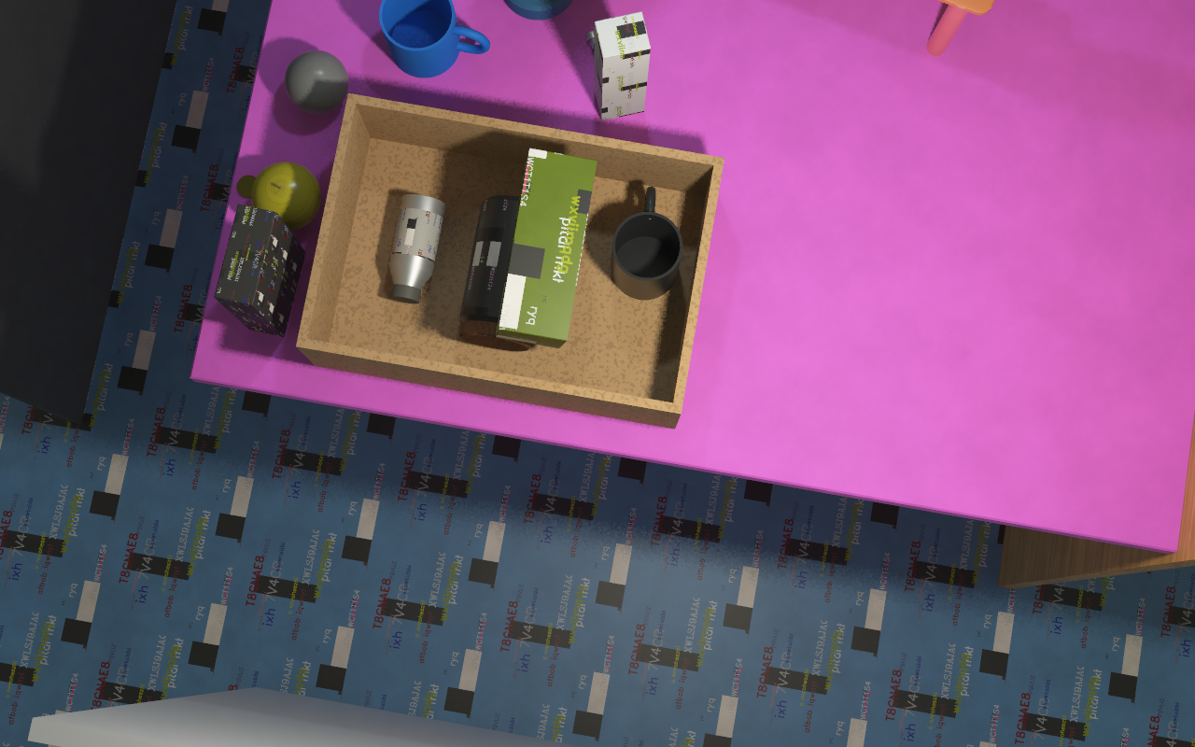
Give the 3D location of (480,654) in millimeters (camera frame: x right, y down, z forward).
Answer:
(-172, 411, 2513)

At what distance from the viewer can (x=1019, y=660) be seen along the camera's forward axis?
251.5 cm

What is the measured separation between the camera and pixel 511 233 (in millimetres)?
1725

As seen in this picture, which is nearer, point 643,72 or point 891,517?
point 643,72

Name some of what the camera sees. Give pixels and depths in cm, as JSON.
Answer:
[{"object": "ball", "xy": [316, 82], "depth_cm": 176.8}, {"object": "coin", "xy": [246, 186], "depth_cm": 181.5}]

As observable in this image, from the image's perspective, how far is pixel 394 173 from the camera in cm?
181.7

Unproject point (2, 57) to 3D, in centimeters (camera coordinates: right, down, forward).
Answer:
(-70.4, -37.4, 202.9)

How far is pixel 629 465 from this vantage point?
2556 mm

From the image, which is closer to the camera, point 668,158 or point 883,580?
point 668,158

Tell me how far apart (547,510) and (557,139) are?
0.946 metres

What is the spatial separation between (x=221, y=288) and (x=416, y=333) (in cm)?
23.9

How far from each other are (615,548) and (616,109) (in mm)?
910

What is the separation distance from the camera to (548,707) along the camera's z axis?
8.206ft

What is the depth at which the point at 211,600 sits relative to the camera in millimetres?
2523

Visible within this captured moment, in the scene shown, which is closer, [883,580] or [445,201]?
[445,201]

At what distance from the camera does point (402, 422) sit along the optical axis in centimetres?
256.5

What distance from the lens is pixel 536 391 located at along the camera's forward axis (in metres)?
1.685

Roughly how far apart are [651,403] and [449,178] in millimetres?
350
